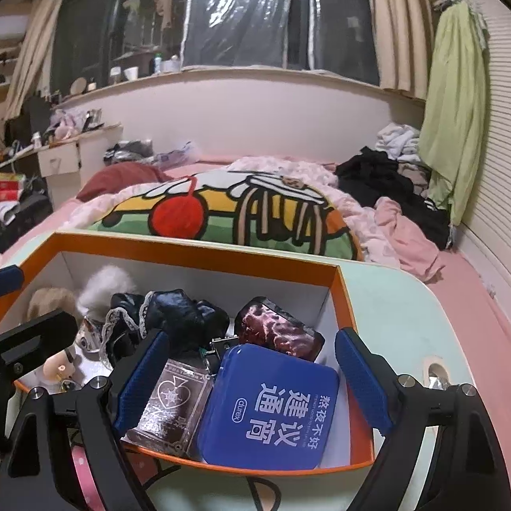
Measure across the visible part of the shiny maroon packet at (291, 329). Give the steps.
Actual size ~ 6.0 cm
Edge pixels: (236, 316), (324, 338)
Apparent size = sqrt((324 - 236)**2 + (338 - 316)**2) = 91 px
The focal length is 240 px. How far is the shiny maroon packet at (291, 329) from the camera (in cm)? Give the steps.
Depth = focal length * actual size / apparent size = 240 * 6.0 / 91 = 15.8 cm
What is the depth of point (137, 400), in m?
0.068
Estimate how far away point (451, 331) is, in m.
0.212
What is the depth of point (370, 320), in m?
0.229
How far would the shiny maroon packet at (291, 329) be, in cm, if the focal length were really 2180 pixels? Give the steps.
Depth = focal length * actual size / apparent size = 2180 * 6.0 / 91 = 143.7 cm
